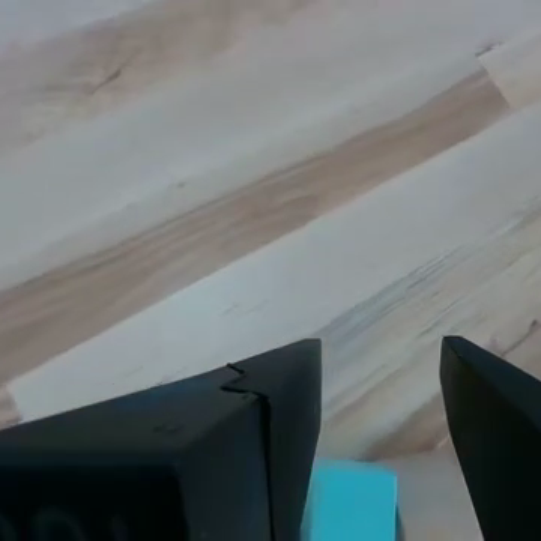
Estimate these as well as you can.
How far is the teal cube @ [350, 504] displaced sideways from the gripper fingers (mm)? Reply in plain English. It's 5mm to the left.
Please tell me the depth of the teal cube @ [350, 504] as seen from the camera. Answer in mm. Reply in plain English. Close to 174mm.
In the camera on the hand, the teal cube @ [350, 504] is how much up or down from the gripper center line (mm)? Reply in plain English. Should be 81mm down.
